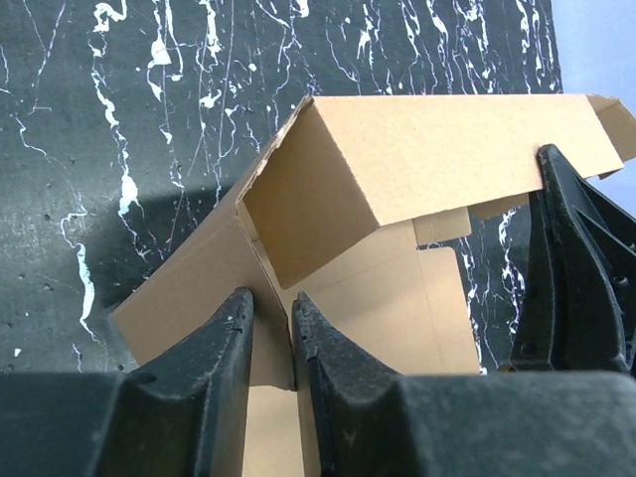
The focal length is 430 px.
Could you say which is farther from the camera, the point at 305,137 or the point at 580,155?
the point at 580,155

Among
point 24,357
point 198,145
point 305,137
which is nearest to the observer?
point 305,137

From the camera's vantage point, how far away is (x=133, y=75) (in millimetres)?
293

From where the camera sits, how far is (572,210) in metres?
0.238

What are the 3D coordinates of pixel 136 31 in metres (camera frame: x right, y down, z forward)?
(-0.130, -0.149, 0.297)

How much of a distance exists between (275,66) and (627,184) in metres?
0.636

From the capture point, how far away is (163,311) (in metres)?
0.194

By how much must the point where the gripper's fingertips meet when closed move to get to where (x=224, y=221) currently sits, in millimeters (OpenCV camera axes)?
(-17, -25, 1)

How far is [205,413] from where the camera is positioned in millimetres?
63

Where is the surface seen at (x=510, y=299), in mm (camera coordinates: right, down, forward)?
(250, 80, 585)

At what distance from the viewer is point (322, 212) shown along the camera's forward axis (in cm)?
17.2

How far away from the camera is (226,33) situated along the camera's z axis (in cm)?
34.4

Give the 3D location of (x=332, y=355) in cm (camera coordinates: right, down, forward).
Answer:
(0.3, 2.3, 8.7)

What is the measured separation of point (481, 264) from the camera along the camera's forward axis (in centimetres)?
54.8

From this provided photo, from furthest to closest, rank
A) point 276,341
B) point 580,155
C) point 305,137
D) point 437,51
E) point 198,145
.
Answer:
1. point 437,51
2. point 198,145
3. point 580,155
4. point 305,137
5. point 276,341

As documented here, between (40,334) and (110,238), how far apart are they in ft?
0.237

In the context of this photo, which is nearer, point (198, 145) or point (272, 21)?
point (198, 145)

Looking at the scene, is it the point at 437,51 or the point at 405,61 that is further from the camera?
the point at 437,51

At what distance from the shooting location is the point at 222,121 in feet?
1.101

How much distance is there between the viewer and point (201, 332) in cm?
9.9

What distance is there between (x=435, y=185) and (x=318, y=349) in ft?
0.384

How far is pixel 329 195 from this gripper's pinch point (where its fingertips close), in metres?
0.045

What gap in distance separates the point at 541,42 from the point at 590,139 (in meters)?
0.493

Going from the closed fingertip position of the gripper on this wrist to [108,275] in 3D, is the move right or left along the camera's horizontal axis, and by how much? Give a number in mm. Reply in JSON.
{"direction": "left", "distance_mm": 122}

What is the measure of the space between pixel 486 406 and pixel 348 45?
1.470 ft

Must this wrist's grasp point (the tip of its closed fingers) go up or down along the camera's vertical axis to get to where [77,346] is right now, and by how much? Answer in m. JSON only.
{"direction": "down", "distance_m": 0.049}

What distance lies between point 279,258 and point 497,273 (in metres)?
0.450
